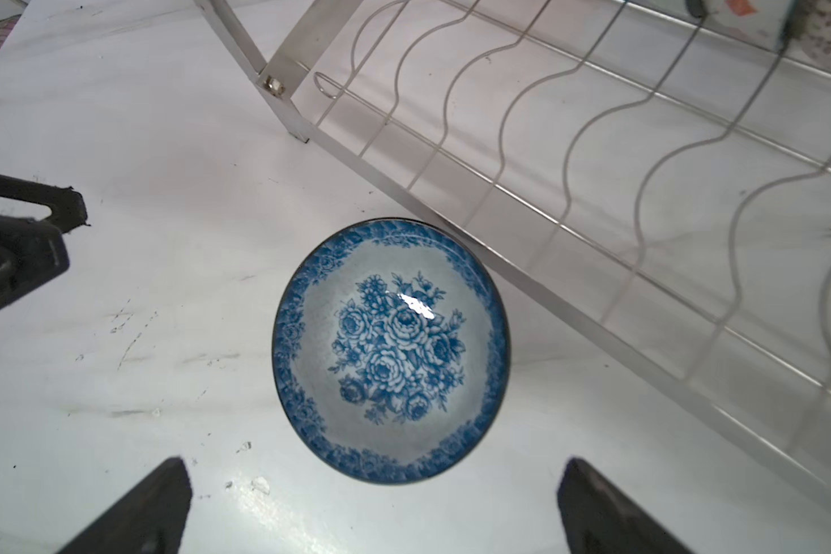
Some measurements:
Find a dish rack and give the pixel. -> [278, 86]
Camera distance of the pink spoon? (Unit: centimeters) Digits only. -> No pink spoon in this image.
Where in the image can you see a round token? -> No round token in view.
Can you see a blue-white floral bowl? -> Yes.
